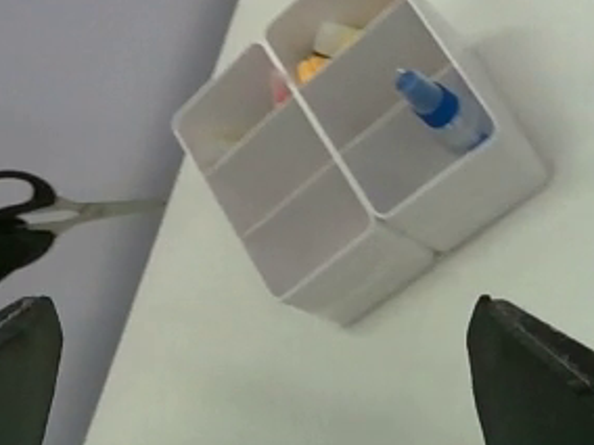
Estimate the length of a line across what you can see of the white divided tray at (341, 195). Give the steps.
Physical size ≈ 19.2 cm
Opposite edges: (268, 27), (434, 258)
Apparent size = √((434 − 268)² + (258 − 27)²) = 284 px
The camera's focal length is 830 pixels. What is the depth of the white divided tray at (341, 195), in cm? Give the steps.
Depth = focal length × physical size / apparent size = 830 × 19.2 / 284 = 56.1 cm
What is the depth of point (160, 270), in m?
0.790
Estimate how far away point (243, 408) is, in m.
0.640
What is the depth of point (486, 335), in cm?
13.5
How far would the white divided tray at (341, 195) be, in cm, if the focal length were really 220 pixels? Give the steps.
Depth = focal length × physical size / apparent size = 220 × 19.2 / 284 = 14.9 cm
